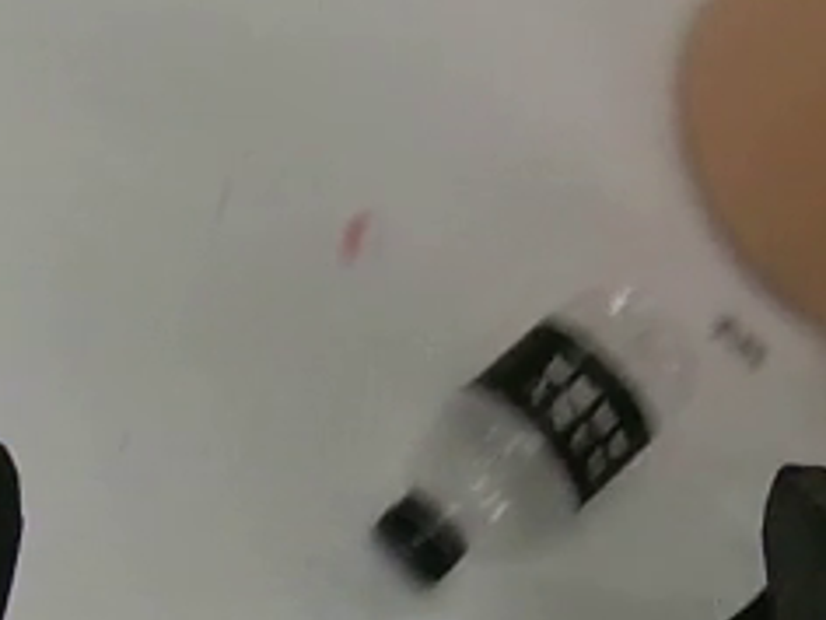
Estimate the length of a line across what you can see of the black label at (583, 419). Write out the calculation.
Real size: about 5.9 cm
Endpoints: (514, 346), (625, 463)
Size in the image = sqrt((625 - 514)^2 + (463 - 346)^2) = 161 px
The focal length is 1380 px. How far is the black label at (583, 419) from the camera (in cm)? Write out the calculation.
Depth = focal length * real size / size in the image = 1380 * 5.9 / 161 = 50.6 cm
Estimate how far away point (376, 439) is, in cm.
52.6
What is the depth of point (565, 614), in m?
0.537
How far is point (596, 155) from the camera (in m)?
0.606
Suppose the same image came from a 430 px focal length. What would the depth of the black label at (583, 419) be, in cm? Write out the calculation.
Depth = focal length * real size / size in the image = 430 * 5.9 / 161 = 15.8 cm
